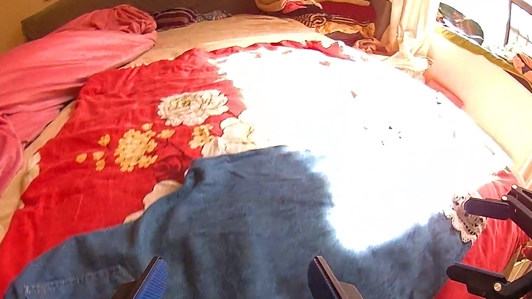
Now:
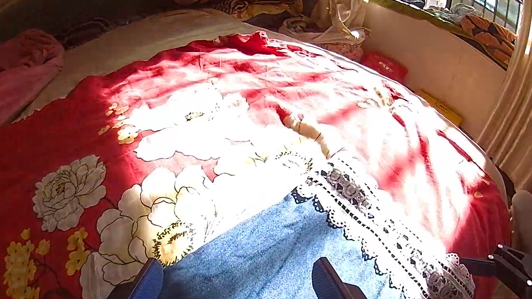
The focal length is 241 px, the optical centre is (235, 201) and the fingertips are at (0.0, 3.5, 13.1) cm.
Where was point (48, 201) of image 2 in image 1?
[173, 109]
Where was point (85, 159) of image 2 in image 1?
[207, 91]
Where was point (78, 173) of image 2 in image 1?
[203, 97]
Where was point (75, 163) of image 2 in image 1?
[199, 92]
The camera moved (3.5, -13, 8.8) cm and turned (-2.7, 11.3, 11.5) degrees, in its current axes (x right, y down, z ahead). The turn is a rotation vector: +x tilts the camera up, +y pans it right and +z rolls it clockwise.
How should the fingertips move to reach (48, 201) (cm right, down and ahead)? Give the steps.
Match in image 1: (173, 109)
Lens distortion: too large to triangulate
Estimated depth ~ 22.3 cm
Right of the camera ~ -22.2 cm
Down from the camera ~ -0.1 cm
From the fingertips = (right, down, depth) - fingertips = (-22.2, -0.1, 22.3) - (0.0, 3.5, 13.1) = (-22.2, -3.6, 9.2) cm
Between the fingers? no
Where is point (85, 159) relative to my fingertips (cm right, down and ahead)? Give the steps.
Match in image 1: (207, 91)
Lens distortion: too large to triangulate
Estimated depth ~ 25.8 cm
Right of the camera ~ -19.0 cm
Down from the camera ~ -5.3 cm
From the fingertips = (right, down, depth) - fingertips = (-19.0, -5.3, 25.8) - (0.0, 3.5, 13.1) = (-19.0, -8.8, 12.7) cm
Between the fingers? no
